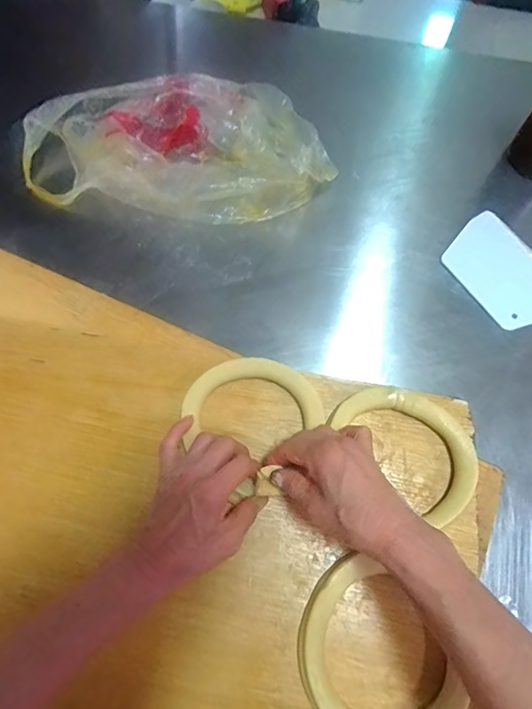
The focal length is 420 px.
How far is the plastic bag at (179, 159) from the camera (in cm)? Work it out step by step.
Edges: (23, 131), (334, 165)
True size ≈ 39.2 cm
Apparent size = √((334 - 23)² + (165 - 131)²) = 313 px
Distance from the camera = focal length × true size / apparent size = 420 × 39.2 / 313 = 52.6 cm
